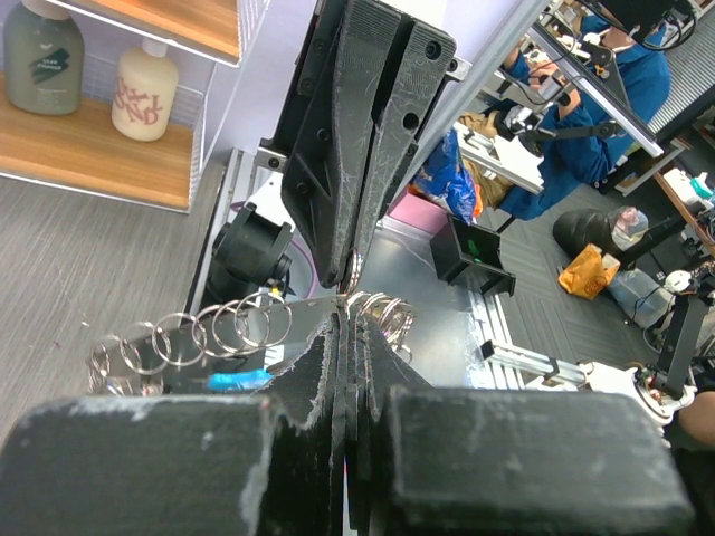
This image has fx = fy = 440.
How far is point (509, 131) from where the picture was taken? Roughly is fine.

Point (509, 131) sits about 147cm away.

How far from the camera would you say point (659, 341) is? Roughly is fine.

Estimated at 323cm.

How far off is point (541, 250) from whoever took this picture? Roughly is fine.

Maybe 318cm.

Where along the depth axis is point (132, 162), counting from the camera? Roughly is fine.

Estimated at 64cm.

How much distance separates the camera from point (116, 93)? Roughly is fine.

About 61cm from the camera.

